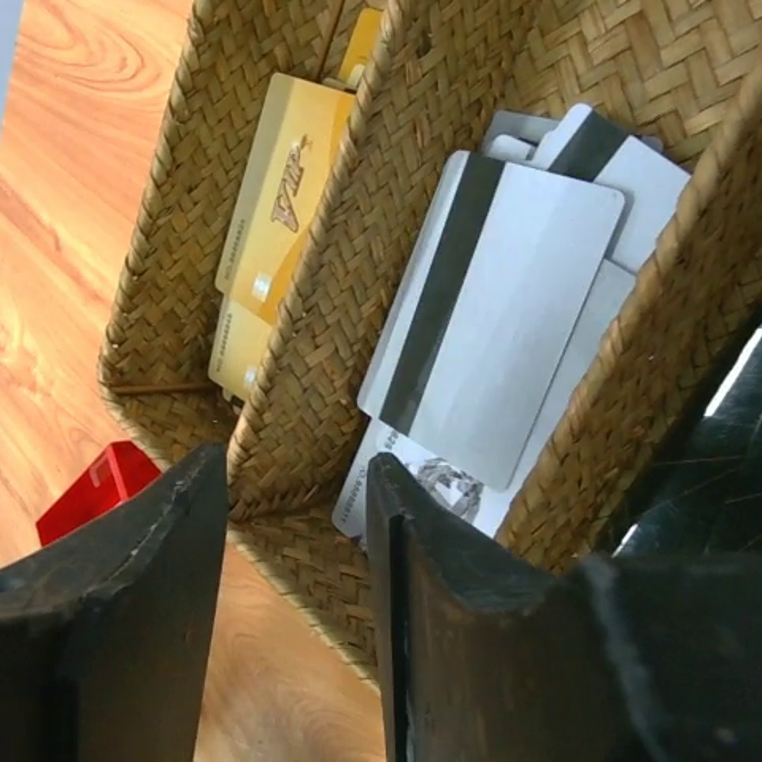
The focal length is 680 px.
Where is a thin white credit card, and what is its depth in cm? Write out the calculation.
Pixel: (518, 226)
Edges: (426, 449), (541, 172)
Apparent span = √((541 − 426)² + (449 − 172)²) = 300 px
Physical span ≈ 8.4 cm
Distance = focal length × physical span / apparent span = 680 × 8.4 / 300 = 19.0 cm
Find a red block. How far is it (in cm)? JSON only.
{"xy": [119, 472], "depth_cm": 30.5}
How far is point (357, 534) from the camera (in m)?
0.233
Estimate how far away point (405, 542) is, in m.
0.092
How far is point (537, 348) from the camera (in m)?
0.181
